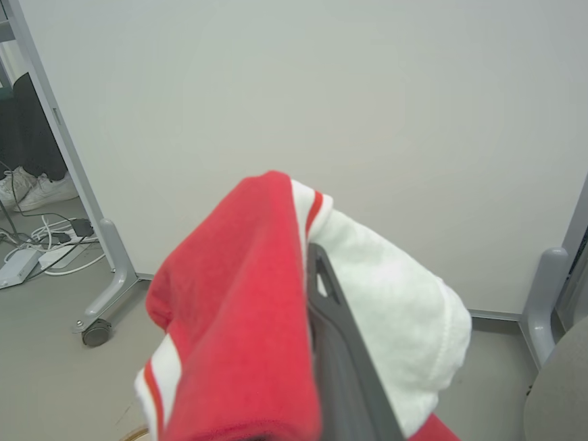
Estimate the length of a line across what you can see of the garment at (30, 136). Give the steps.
Actual size ~ 38.6 cm
Opposite edges: (12, 91), (48, 177)
Apparent size = sqrt((48 - 12)**2 + (177 - 91)**2) = 93 px
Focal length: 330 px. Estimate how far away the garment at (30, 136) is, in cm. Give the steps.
Distance from the camera = focal length * actual size / apparent size = 330 * 38.6 / 93 = 137.0 cm
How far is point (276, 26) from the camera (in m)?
0.485
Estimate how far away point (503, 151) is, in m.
0.498
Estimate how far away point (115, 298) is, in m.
0.824
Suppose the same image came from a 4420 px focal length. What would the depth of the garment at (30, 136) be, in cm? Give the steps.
Distance from the camera = focal length * actual size / apparent size = 4420 * 38.6 / 93 = 1834.5 cm
